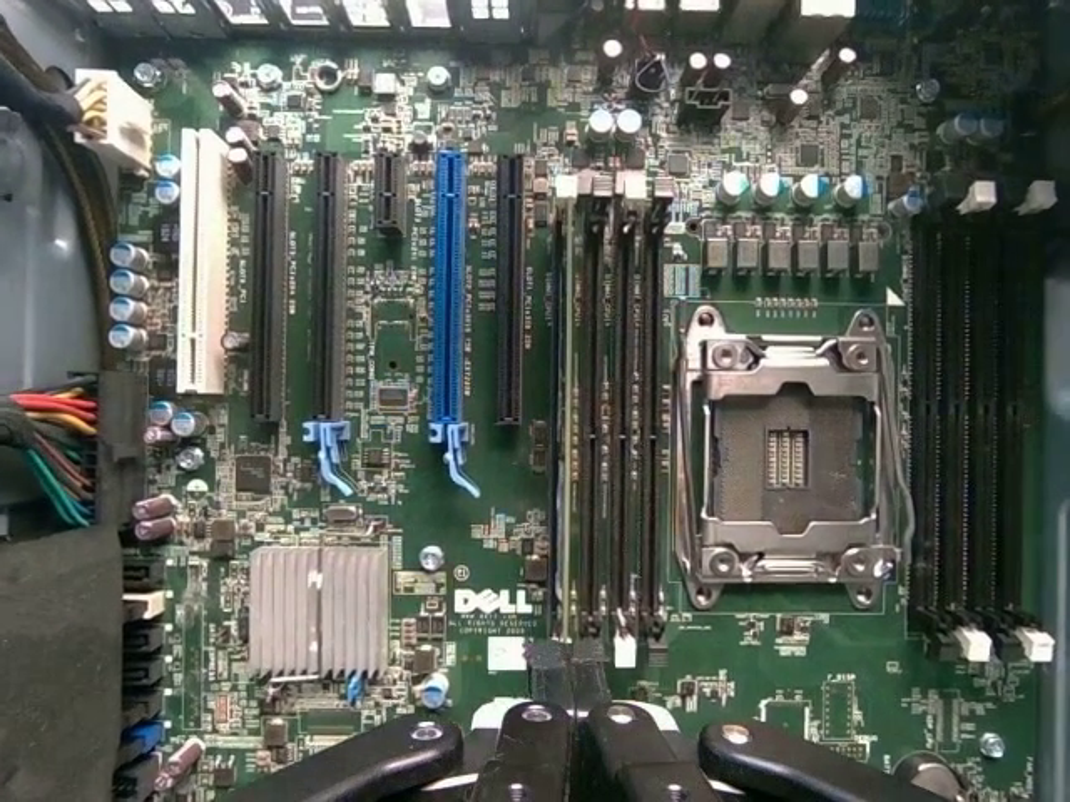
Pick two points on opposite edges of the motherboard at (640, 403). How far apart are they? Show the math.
True size ≈ 30.4 cm
Opposite edges: (149, 405), (1035, 402)
Size in the image = √((1035 - 149)² + (405 - 402)²) = 886 px
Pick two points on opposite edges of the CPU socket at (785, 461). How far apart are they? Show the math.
True size ≈ 8.4 cm
Opposite edges: (784, 337), (787, 583)
Size in the image = √((787 - 784)² + (583 - 337)²) = 246 px
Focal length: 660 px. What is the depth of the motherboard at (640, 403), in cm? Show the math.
Depth = focal length × true size / size in the image = 660 × 30.4 / 886 = 22.6 cm
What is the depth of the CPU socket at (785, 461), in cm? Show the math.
Depth = focal length × true size / size in the image = 660 × 8.4 / 246 = 22.5 cm
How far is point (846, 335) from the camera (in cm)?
22.8
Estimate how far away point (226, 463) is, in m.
0.225
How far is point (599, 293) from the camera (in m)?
0.226
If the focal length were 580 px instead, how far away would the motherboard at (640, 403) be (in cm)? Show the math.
Depth = focal length × true size / size in the image = 580 × 30.4 / 886 = 19.9 cm
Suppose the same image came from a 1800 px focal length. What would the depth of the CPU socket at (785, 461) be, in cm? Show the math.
Depth = focal length × true size / size in the image = 1800 × 8.4 / 246 = 61.5 cm
